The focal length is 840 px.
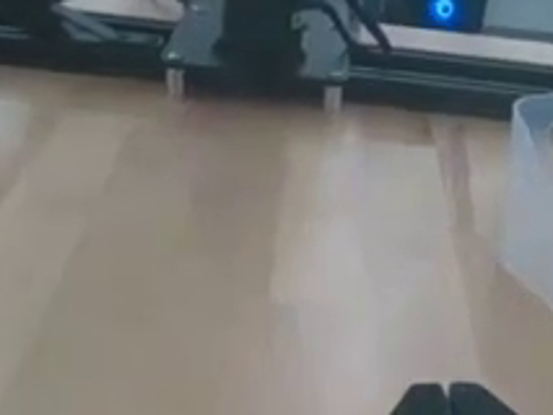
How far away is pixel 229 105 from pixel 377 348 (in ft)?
0.892

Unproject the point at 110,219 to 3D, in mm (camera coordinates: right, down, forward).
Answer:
(-83, 7, 447)

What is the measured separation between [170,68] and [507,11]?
121.55 inches

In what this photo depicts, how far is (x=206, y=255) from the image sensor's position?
42.2 cm

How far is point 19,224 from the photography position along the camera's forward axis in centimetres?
43.5

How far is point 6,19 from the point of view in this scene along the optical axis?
626 millimetres

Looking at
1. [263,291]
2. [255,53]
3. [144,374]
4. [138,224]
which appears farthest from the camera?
[255,53]

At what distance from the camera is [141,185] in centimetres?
48.1

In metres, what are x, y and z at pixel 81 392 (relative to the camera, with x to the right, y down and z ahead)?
(-0.074, 0.072, 0.330)

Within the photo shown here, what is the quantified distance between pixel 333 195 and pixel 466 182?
3.43 inches

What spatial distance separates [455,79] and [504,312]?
10.75 inches

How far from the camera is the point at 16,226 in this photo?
432 mm

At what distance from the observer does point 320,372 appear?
0.350 m

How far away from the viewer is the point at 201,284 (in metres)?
0.401

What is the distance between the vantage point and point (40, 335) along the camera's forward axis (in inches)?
14.10

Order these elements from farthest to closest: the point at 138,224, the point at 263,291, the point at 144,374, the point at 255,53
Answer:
1. the point at 255,53
2. the point at 138,224
3. the point at 263,291
4. the point at 144,374

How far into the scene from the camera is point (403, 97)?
2.004 feet

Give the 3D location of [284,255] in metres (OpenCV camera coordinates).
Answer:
(0.005, 0.025, 0.428)

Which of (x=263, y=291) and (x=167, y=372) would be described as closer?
(x=167, y=372)

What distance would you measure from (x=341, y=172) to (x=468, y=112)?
0.478 ft

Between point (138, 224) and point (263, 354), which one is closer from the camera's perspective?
point (263, 354)

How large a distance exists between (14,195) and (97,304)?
0.359ft

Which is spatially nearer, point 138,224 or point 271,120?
point 138,224
